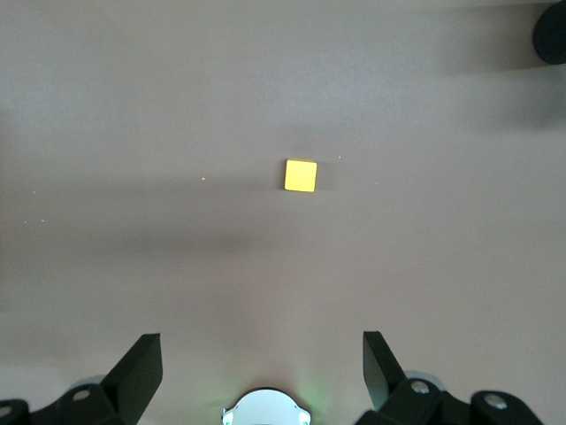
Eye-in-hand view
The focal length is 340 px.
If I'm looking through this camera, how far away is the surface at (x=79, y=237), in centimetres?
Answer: approx. 64.6 centimeters
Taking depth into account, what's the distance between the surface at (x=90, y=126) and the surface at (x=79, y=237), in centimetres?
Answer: approx. 21.2 centimeters
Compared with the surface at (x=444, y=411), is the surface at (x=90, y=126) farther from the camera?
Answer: yes
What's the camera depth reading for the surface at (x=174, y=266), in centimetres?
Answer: approx. 66.2 centimeters
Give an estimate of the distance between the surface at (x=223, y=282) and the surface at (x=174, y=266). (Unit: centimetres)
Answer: approx. 9.8 centimeters
